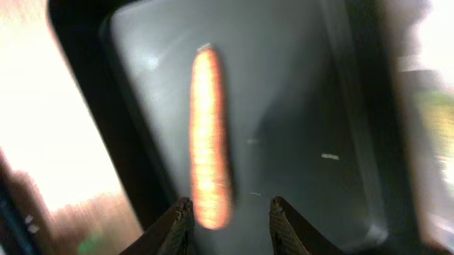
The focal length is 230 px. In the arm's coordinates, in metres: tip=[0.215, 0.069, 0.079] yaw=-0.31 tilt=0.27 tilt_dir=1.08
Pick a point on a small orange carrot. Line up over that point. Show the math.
Small orange carrot: pixel (210, 176)
Spot straight below the gripper: (222, 154)
Offset right in the picture ≈ -0.009 m
Offset up in the picture ≈ -0.014 m
Picture right, in the arm's axes = (cos(yaw), sin(yaw)) = (cos(-0.31), sin(-0.31)) = (0.952, -0.305)
Picture up, in the arm's axes = (-sin(yaw), cos(yaw)) = (0.305, 0.952)
Move = offset right × picture right + offset up × picture up = -0.009 × (0.952, -0.305) + (-0.014) × (0.305, 0.952) = (-0.013, -0.011) m
Target = tip + move = (0.215, 0.069) + (-0.013, -0.011) = (0.202, 0.058) m
Length of the move = √((-0.013)² + (-0.011)²) = 0.017 m
Lined up before the move (within 0.02 m)? 0.017 < 0.02, so yes
